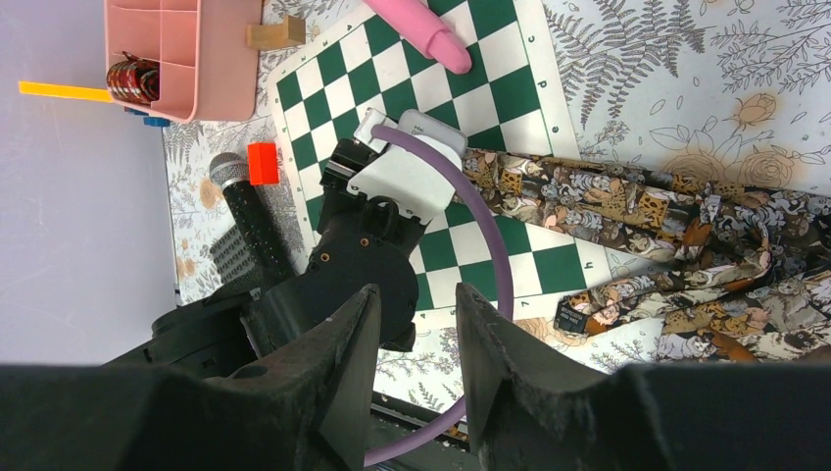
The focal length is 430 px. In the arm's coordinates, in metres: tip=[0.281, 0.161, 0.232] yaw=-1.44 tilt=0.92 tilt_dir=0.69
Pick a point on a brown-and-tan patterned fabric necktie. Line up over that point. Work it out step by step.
Brown-and-tan patterned fabric necktie: pixel (740, 235)
Where the gripper would land: (581, 231)
Gap right in the picture ≈ 0.098 m
Gap up in the picture ≈ 0.004 m
Picture right, in the arm's axes = (cos(yaw), sin(yaw)) = (cos(-1.44), sin(-1.44)) = (0.130, -0.991)
Picture up, in the arm's axes = (-sin(yaw), cos(yaw)) = (0.991, 0.130)
Move = gap right · picture right + gap up · picture up = 0.098 · (0.130, -0.991) + 0.004 · (0.991, 0.130) = (0.017, -0.097) m
Target = tip + move = (0.281, 0.161) + (0.017, -0.097) = (0.298, 0.064) m
Length of the move = √(0.017² + (-0.097)²) = 0.098 m
Lined up before the move (within 0.02 m)? 0.098 ≥ 0.02, so no
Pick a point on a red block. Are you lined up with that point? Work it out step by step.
Red block: pixel (264, 171)
Where the gripper would land: (581, 231)
Gap right in the picture ≈ -0.371 m
Gap up in the picture ≈ 0.055 m
Picture right, in the arm's axes = (cos(yaw), sin(yaw)) = (cos(-1.44), sin(-1.44)) = (0.130, -0.991)
Picture up, in the arm's axes = (-sin(yaw), cos(yaw)) = (0.991, 0.130)
Move = gap right · picture right + gap up · picture up = -0.371 · (0.130, -0.991) + 0.055 · (0.991, 0.130) = (0.006, 0.375) m
Target = tip + move = (0.281, 0.161) + (0.006, 0.375) = (0.287, 0.536) m
Length of the move = √(0.006² + 0.375²) = 0.375 m
Lined up (within 0.02 m)? 0.375 ≥ 0.02, so no
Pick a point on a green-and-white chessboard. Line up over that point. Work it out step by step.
Green-and-white chessboard: pixel (359, 71)
Where the gripper would land: (581, 231)
Gap right in the picture ≈ -0.229 m
Gap up in the picture ≈ 0.154 m
Picture right, in the arm's axes = (cos(yaw), sin(yaw)) = (cos(-1.44), sin(-1.44)) = (0.130, -0.991)
Picture up, in the arm's axes = (-sin(yaw), cos(yaw)) = (0.991, 0.130)
Move = gap right · picture right + gap up · picture up = -0.229 · (0.130, -0.991) + 0.154 · (0.991, 0.130) = (0.123, 0.247) m
Target = tip + move = (0.281, 0.161) + (0.123, 0.247) = (0.404, 0.408) m
Length of the move = √(0.123² + 0.247²) = 0.276 m
Lined up before the move (within 0.02 m)? 0.276 ≥ 0.02, so no
